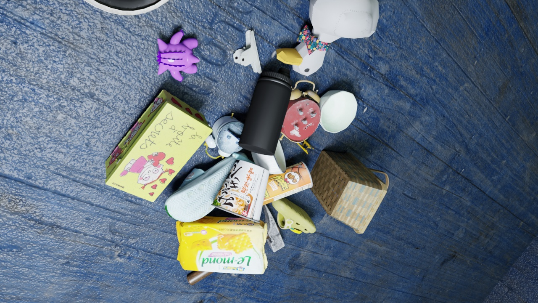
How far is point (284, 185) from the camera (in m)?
0.987
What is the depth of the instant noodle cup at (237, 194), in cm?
91.9
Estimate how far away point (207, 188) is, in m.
0.917
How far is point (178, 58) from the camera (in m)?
0.758
